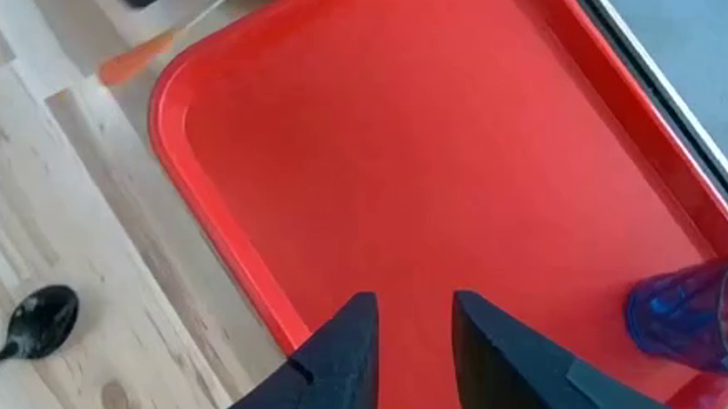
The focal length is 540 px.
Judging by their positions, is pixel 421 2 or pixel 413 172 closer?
pixel 413 172

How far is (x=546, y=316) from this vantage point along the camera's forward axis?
0.419 m

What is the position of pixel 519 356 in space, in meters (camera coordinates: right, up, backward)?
(0.022, -0.022, -0.076)

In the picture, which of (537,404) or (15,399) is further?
(15,399)

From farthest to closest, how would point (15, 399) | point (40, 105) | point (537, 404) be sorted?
1. point (40, 105)
2. point (15, 399)
3. point (537, 404)

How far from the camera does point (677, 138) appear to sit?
0.444 meters

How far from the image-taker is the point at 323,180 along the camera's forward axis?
0.421m

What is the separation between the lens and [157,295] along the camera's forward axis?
39.0 cm

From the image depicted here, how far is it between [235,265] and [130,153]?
0.396 ft

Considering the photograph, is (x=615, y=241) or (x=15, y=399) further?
(x=615, y=241)

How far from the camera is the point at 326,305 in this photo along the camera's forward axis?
401 mm

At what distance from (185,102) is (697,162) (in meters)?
0.417

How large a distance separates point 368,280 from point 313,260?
4.4 centimetres

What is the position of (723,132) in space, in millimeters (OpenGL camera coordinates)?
(974, 196, -1448)

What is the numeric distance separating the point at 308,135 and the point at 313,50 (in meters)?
0.072

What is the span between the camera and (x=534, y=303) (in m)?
0.420

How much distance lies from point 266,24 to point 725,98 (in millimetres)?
1507

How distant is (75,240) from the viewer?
391mm

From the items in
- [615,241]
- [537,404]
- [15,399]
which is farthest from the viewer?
[615,241]

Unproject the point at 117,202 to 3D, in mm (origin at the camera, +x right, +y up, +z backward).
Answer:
(-184, 2, -401)

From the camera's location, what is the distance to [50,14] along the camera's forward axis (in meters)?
0.425

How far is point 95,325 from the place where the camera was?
0.381 metres

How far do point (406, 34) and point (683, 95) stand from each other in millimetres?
1320
